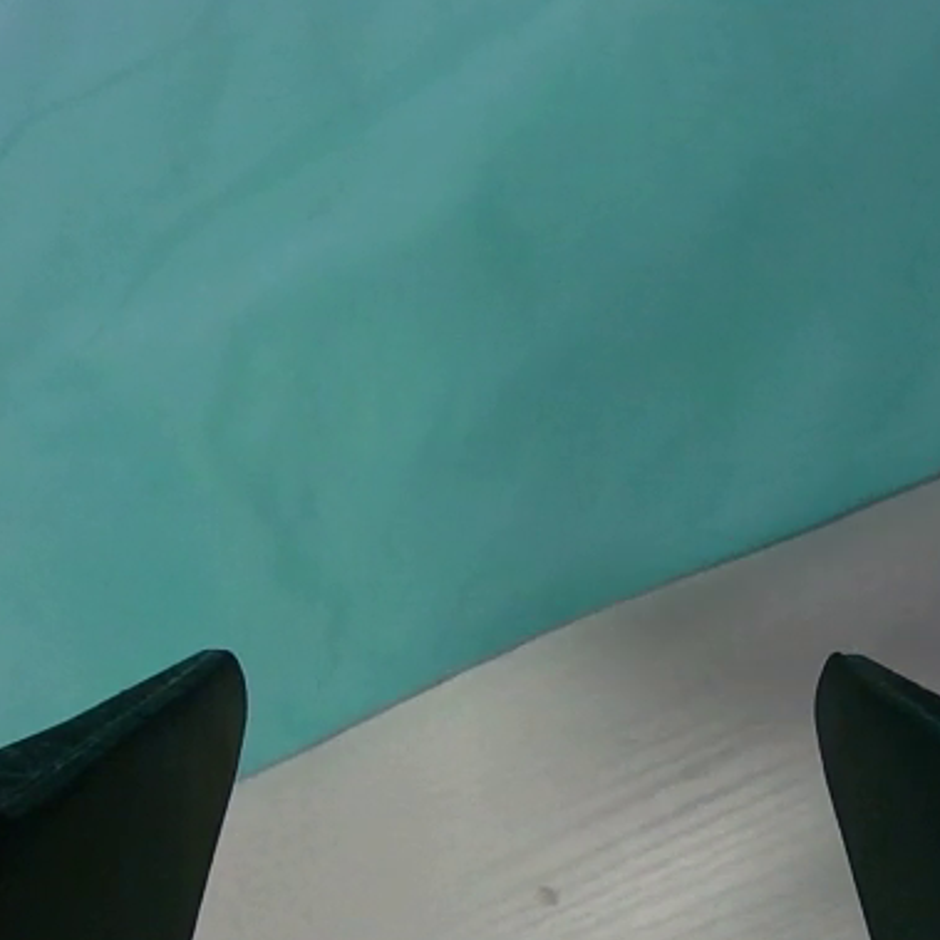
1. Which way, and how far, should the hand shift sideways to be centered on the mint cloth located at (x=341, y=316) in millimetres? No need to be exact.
Left by 42 mm.
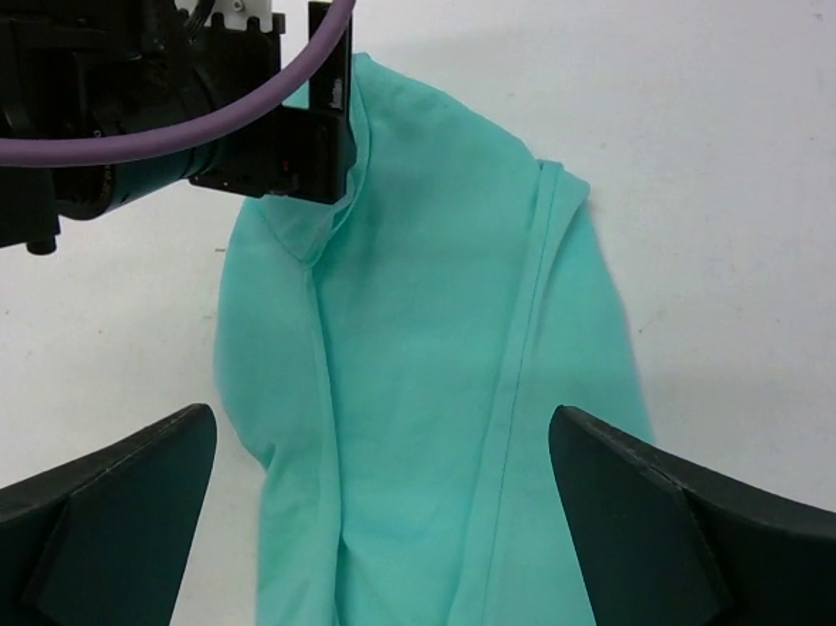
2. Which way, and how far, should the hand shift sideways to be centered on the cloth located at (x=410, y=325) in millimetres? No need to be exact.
Right by 23 mm.
